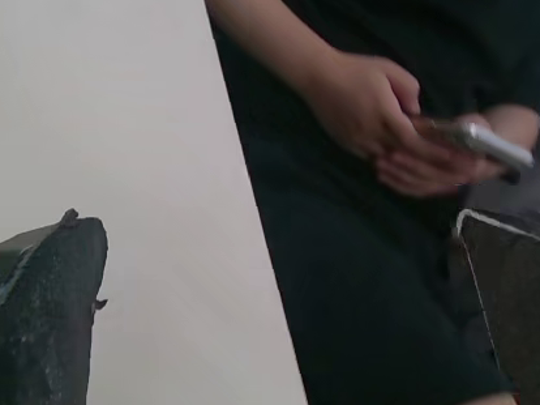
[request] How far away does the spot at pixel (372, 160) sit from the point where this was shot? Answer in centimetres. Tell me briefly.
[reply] The spot at pixel (372, 160) sits 54.4 cm from the camera.
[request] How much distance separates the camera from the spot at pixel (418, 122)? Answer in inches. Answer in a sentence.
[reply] Measured from the camera, the spot at pixel (418, 122) is 19.9 in away.
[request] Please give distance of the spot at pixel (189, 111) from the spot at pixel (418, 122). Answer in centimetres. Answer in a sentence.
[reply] The segment joining the spot at pixel (189, 111) and the spot at pixel (418, 122) has a length of 31.8 cm.
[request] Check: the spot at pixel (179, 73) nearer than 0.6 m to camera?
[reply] yes
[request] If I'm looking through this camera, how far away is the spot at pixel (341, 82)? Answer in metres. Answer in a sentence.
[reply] The spot at pixel (341, 82) appears at a camera distance of 0.513 m.
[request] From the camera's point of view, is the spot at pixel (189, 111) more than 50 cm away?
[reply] no
